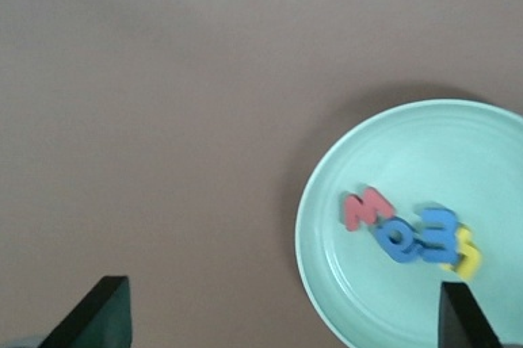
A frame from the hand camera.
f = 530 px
**Question:** Compute the lateral displacement of the mint-green plate near (478, 160) from the center of the fingertips. (Unit: centimetres)
**Answer:** Right: 11.8 cm

**Question:** how much further does the gripper need to advance to be level with the mint-green plate near (478, 160)
(Unit: centimetres)
**Answer:** Approximately 19.3 cm

**Question:** Would the jaws have to travel up or down in the wrist-cam image to be aimed directly at the mint-green plate near (478, 160)?
**Answer:** Up

